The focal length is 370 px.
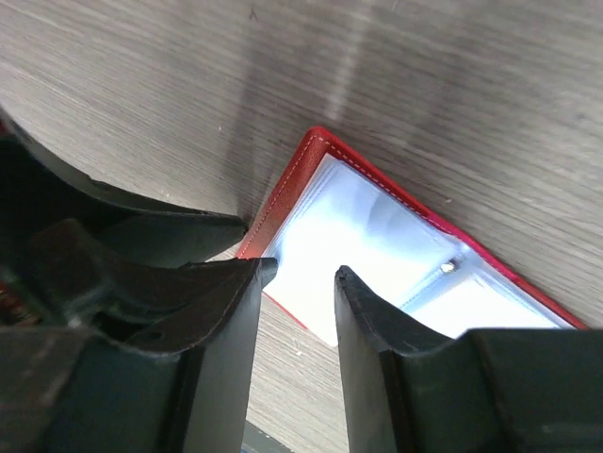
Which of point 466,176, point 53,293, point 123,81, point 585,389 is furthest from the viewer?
point 123,81

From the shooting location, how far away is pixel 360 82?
135mm

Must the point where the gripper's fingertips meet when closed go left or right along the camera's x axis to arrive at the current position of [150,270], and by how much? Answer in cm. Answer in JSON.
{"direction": "left", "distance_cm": 4.3}

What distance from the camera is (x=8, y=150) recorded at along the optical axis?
0.09 meters

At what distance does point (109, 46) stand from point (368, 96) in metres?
0.13

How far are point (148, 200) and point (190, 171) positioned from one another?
51 millimetres

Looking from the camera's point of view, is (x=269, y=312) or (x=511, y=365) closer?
(x=511, y=365)

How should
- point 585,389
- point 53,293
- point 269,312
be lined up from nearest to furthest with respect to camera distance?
point 585,389, point 53,293, point 269,312

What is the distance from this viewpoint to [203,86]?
164 mm

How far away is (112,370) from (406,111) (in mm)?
123

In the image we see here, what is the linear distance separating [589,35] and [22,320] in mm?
157

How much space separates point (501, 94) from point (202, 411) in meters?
0.12

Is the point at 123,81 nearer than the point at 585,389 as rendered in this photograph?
No

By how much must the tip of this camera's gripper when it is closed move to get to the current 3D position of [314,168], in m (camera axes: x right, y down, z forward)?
(0.007, -0.042, 0.003)

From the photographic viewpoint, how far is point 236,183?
185 millimetres

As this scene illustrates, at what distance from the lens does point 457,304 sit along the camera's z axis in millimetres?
155

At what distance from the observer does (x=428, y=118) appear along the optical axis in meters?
0.13

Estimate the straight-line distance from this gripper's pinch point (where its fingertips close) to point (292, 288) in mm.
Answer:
47

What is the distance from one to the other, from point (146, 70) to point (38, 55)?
7.8cm

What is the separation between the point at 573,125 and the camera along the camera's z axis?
113 millimetres

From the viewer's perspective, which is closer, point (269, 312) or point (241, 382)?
point (241, 382)

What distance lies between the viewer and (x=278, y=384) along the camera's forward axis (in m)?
0.27

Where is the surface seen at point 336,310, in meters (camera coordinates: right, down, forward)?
(0.013, 0.031, 0.139)

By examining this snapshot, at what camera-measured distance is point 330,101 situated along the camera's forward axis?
14.3 cm

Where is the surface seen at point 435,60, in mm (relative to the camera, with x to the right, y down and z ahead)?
(44, -54, 121)

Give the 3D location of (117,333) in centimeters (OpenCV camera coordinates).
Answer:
(-4.8, 2.8, 9.4)

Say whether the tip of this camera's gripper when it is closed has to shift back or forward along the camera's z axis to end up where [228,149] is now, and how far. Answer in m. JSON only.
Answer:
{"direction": "forward", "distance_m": 0.027}
